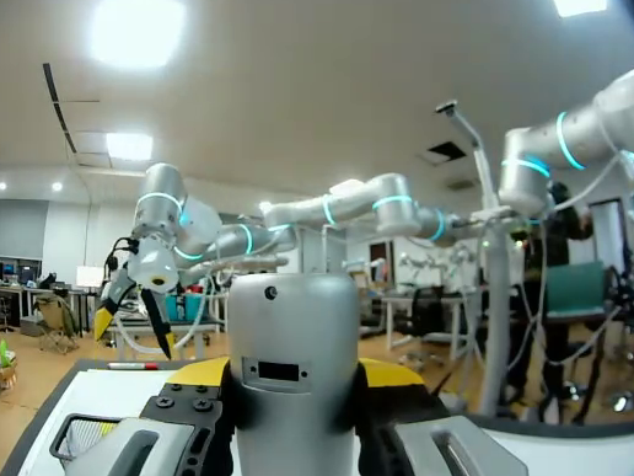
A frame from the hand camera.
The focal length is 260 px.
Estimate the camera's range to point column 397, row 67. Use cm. around 173.9 cm
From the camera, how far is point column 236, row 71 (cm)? around 176.7 cm
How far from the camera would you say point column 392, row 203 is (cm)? around 72.5 cm
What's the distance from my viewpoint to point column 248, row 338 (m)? around 0.079 m
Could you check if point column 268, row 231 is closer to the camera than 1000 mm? yes
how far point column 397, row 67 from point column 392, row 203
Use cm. around 172.0 cm
